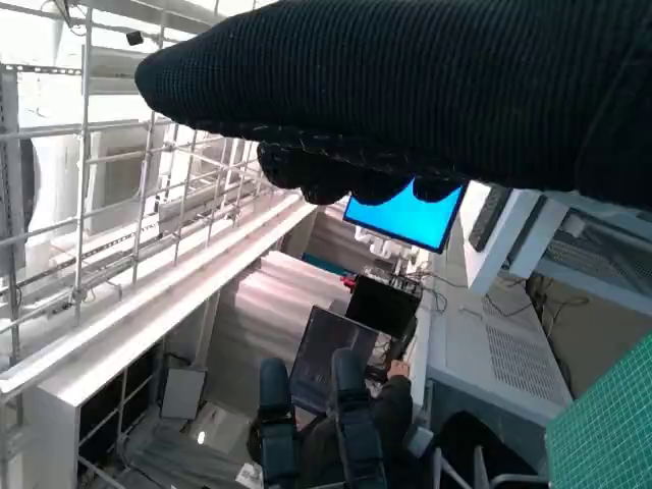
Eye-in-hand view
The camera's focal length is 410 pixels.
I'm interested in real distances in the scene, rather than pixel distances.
distance point (331, 434) to point (399, 460)	0.9ft
camera range to point (331, 434)	4.4ft
depth of point (399, 460)	4.6ft
